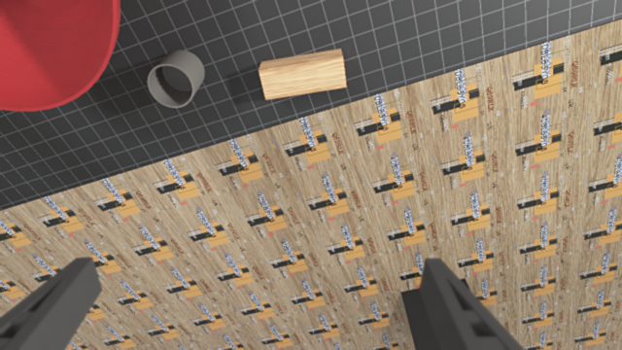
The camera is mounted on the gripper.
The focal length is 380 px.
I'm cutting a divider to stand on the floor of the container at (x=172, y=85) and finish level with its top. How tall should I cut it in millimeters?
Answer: Roughly 32 mm.
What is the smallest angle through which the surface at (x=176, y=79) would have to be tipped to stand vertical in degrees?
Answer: Roughly 90 degrees.
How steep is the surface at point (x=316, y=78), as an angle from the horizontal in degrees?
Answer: Roughly 0 degrees.
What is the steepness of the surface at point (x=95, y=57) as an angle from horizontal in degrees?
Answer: Roughly 61 degrees.
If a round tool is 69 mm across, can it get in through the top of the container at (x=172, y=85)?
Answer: No.
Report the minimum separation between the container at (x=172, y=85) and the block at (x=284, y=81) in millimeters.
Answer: Roughly 50 mm.
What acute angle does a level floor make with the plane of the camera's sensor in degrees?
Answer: Roughly 34 degrees.
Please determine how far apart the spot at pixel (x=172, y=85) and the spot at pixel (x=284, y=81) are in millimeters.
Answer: Roughly 100 mm.
